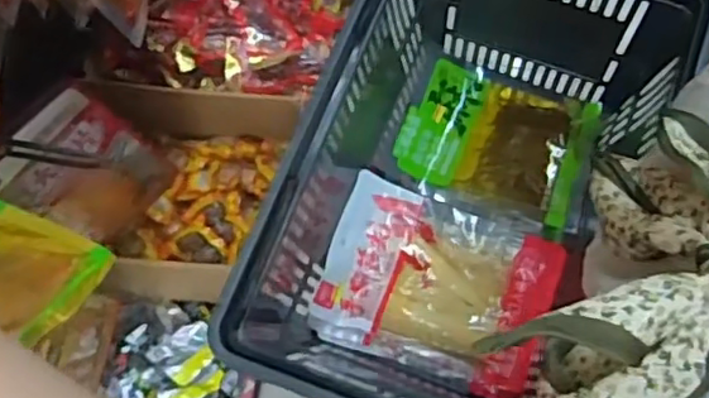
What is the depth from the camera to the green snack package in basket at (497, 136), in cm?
87.0
